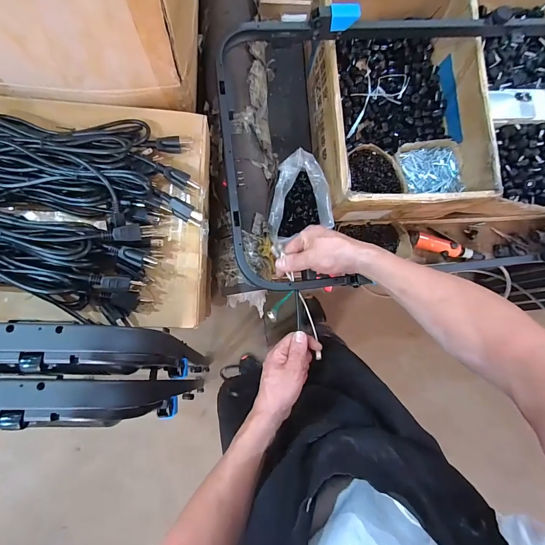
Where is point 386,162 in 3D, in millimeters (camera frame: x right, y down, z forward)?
(264, -258, 734)

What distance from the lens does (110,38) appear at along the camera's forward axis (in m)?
0.372

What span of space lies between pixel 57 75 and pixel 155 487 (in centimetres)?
151.2

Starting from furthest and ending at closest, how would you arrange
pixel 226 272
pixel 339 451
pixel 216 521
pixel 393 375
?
1. pixel 393 375
2. pixel 226 272
3. pixel 216 521
4. pixel 339 451

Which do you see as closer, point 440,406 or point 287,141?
point 287,141

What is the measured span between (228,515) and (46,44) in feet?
2.019

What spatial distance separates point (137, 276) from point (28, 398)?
18.6 cm

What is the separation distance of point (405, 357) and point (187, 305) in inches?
55.49

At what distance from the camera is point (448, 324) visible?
0.395 metres

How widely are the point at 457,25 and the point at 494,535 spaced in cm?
91.0

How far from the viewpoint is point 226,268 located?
56.7 cm

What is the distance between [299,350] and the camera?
20.30 inches

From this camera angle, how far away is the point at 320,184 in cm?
64.1

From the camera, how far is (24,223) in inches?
16.37

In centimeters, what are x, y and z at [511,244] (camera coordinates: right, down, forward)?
(66.5, -8.1, 89.8)

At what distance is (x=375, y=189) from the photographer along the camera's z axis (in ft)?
2.416

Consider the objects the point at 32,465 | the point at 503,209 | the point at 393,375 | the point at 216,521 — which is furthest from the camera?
the point at 393,375

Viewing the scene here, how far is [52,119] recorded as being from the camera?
46.5 cm

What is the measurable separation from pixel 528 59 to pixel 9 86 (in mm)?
1190

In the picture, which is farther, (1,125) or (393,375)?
(393,375)

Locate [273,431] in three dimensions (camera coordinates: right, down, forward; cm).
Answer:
(0.1, 23.5, 47.9)

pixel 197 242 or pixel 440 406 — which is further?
pixel 440 406

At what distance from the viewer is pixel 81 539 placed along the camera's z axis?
52.76 inches
